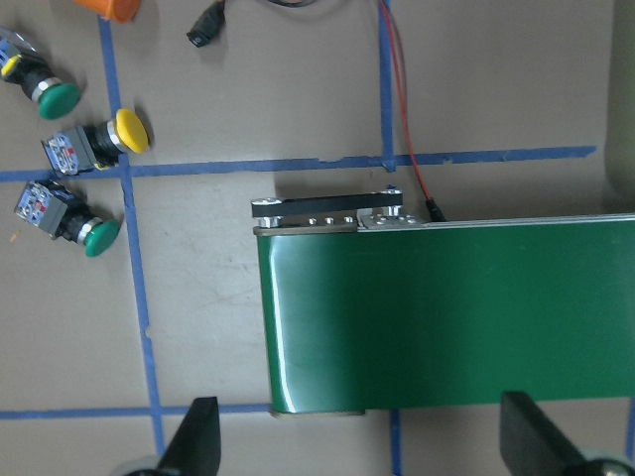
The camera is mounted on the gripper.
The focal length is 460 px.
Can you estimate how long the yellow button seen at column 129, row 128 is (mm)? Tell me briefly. That's around 37 millimeters.
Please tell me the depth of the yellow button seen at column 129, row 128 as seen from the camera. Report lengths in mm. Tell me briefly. 388 millimeters.
